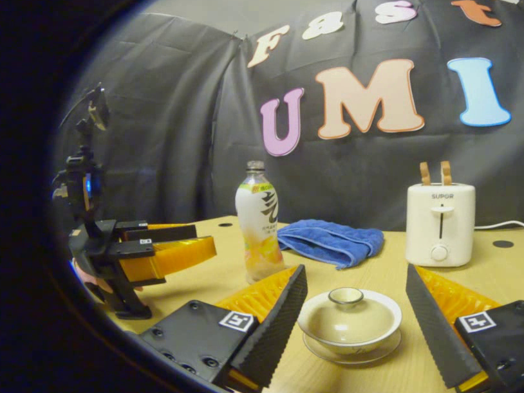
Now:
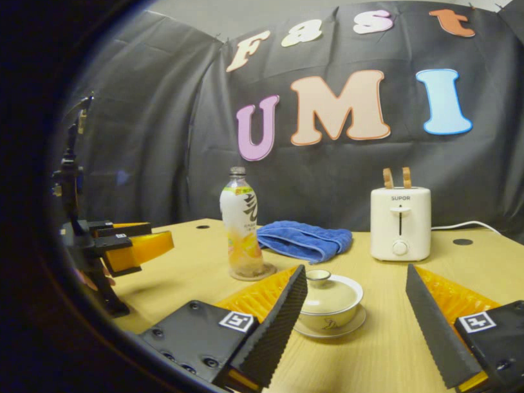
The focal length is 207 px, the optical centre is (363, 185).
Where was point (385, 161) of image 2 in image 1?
[420, 154]
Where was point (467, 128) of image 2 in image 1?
[506, 120]
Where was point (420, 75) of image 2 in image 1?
[451, 64]
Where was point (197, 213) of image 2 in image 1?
[222, 211]
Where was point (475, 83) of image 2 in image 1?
[509, 72]
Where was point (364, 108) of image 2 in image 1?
[394, 98]
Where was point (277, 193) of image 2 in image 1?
[304, 189]
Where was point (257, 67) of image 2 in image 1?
[279, 61]
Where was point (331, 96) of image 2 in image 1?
[359, 87]
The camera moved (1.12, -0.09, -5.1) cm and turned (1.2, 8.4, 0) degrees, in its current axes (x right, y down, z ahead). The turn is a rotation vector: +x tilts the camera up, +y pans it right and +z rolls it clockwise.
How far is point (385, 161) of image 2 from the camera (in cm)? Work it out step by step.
Same point in image 1: (420, 154)
Lens distortion: too large to triangulate
Depth ≈ 71.3 cm
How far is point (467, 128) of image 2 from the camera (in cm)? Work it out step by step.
Same point in image 1: (506, 120)
Lens distortion: too large to triangulate
Depth ≈ 63.2 cm
